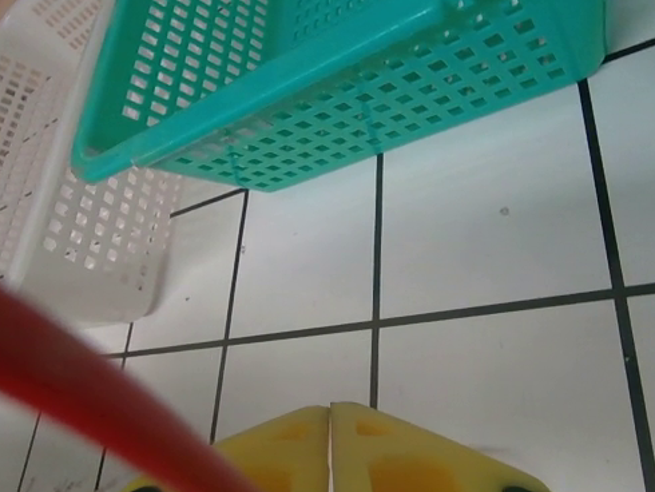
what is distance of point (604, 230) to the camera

19.4 cm

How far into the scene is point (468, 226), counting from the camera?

22.9 cm

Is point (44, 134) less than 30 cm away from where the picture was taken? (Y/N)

N

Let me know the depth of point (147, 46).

29.6 cm

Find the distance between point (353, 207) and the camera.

27.4 cm

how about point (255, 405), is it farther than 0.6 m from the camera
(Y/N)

N

